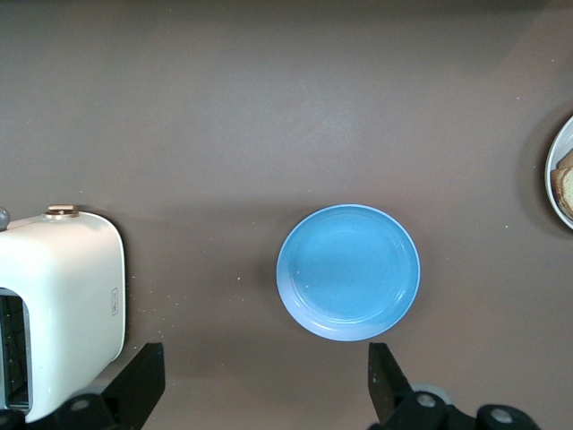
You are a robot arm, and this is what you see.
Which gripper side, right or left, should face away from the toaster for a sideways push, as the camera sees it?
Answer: right
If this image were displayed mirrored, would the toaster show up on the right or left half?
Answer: right
